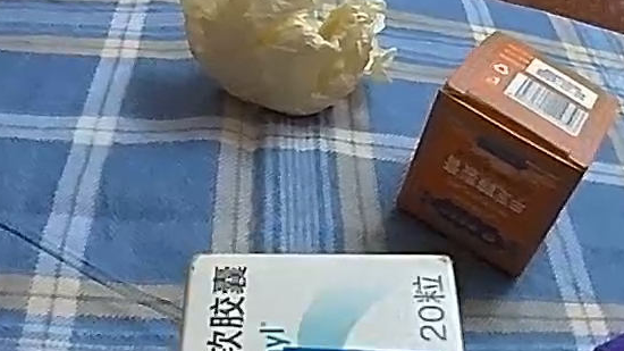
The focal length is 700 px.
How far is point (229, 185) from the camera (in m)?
0.207
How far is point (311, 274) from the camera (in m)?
0.126
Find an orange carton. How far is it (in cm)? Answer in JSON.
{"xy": [511, 136], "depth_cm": 17.3}
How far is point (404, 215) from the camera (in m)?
0.213
